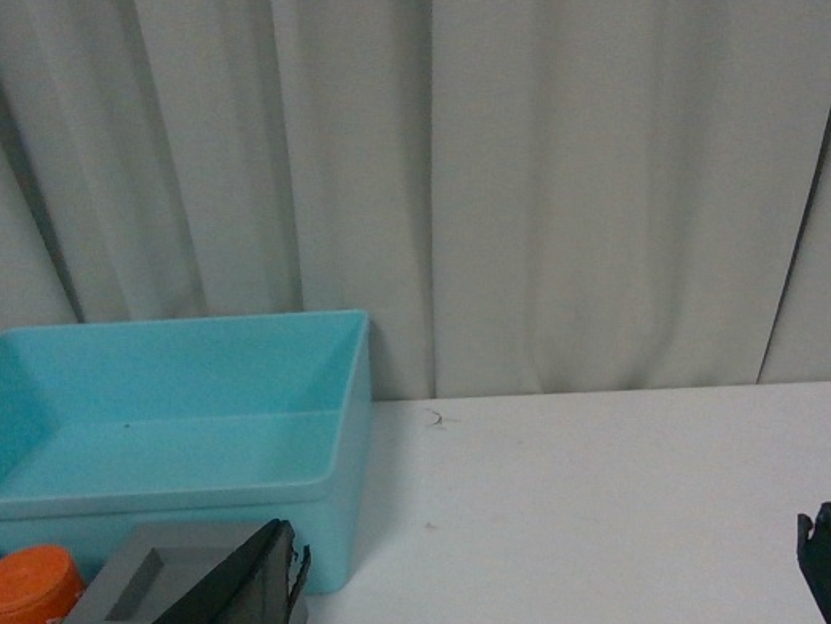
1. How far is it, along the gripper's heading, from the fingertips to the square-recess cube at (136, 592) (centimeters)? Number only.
15.5
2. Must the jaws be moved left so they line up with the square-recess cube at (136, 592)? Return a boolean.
True
